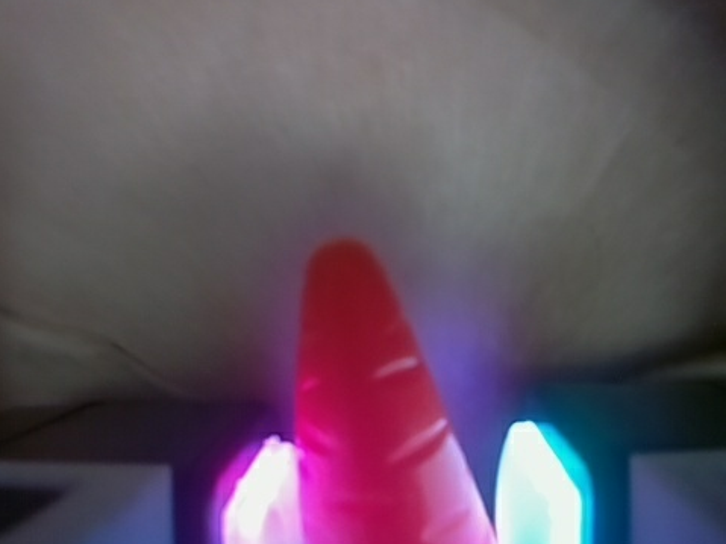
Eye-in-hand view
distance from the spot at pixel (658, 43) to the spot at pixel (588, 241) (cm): 3.0
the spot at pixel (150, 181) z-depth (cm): 6.5
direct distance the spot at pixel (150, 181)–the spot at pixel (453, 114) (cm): 4.1
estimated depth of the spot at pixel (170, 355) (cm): 7.1
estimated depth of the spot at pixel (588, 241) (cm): 7.3
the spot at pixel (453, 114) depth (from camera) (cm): 6.7
